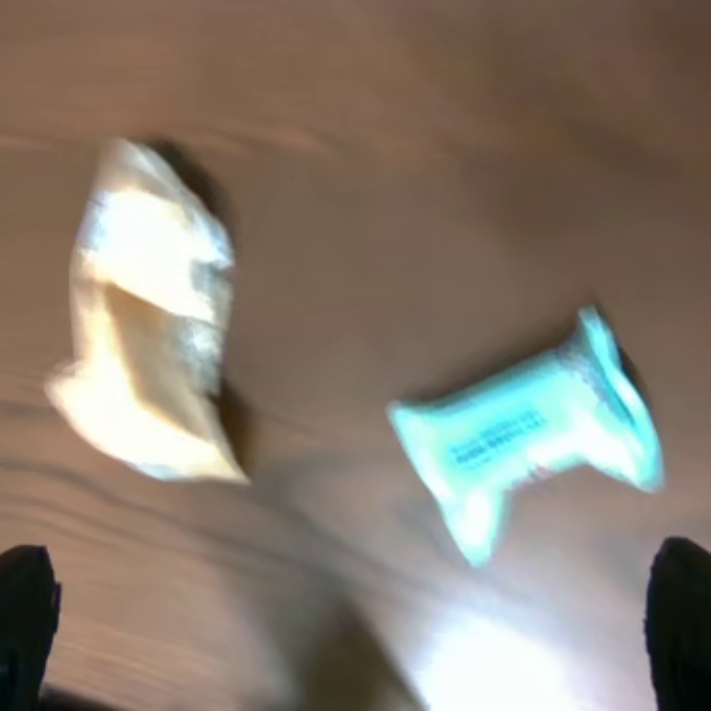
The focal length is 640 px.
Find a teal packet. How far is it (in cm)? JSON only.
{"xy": [550, 417], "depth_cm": 31.5}
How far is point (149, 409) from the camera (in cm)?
36.8
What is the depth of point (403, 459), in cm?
38.0
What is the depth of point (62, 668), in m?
0.438
